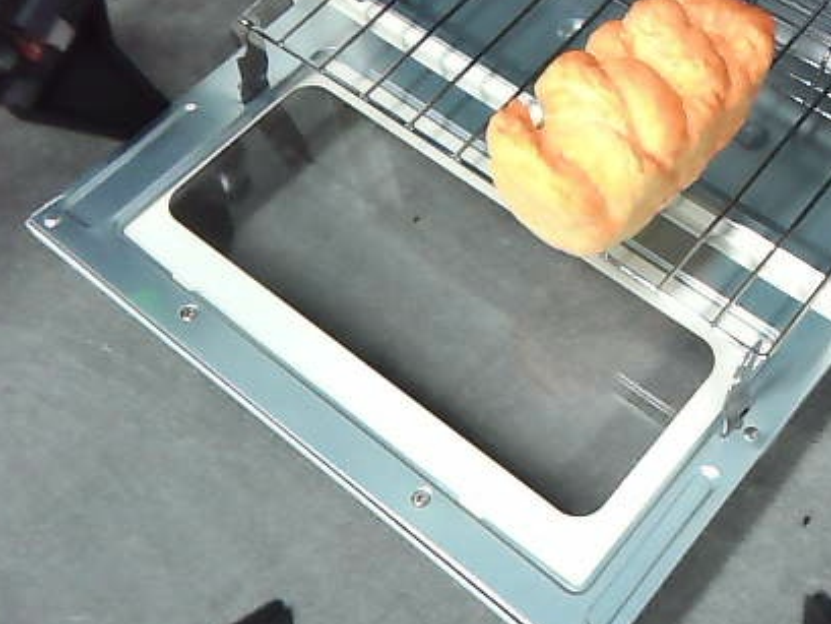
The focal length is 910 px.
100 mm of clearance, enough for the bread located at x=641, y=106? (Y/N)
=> Y.
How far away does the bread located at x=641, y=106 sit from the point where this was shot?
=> Approx. 293 mm.
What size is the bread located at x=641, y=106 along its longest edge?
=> Approx. 105 mm.
